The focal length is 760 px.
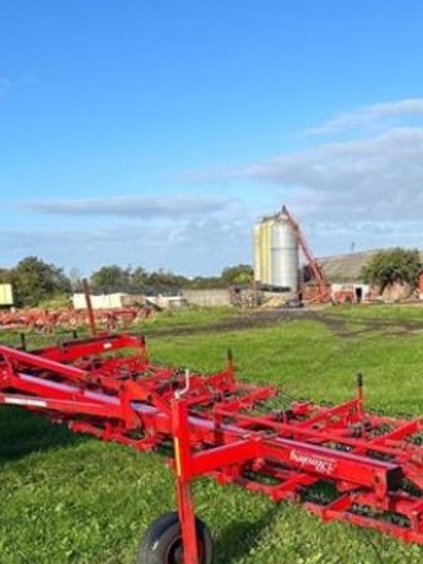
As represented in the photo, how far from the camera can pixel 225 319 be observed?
42615 millimetres

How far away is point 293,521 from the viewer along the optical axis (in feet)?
17.5

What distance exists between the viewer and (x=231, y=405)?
6.92 m

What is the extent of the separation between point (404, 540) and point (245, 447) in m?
1.19

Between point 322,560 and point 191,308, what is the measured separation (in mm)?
55926

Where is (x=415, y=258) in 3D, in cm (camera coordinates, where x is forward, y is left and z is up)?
(7577, -2027, 220)

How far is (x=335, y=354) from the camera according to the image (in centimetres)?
1852

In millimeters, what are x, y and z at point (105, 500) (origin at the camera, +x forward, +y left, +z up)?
(6218, 901, -1842)

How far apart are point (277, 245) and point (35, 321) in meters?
38.8

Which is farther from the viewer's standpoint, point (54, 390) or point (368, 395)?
point (368, 395)

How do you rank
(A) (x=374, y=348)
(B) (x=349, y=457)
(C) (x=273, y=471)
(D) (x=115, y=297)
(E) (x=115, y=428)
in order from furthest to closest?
1. (D) (x=115, y=297)
2. (A) (x=374, y=348)
3. (E) (x=115, y=428)
4. (C) (x=273, y=471)
5. (B) (x=349, y=457)

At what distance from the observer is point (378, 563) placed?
14.9ft

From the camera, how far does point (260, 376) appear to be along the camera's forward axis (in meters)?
14.6

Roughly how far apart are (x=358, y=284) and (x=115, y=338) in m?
73.2

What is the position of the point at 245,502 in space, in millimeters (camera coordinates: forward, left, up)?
(5899, -274, -1766)

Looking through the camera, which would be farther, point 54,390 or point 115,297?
point 115,297

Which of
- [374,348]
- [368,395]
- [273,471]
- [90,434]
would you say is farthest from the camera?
[374,348]

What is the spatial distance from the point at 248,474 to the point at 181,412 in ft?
7.61

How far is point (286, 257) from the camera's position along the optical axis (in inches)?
2777

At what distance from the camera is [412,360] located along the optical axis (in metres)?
16.4

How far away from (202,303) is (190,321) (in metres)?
24.8

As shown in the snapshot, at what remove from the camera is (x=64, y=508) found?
19.8 feet
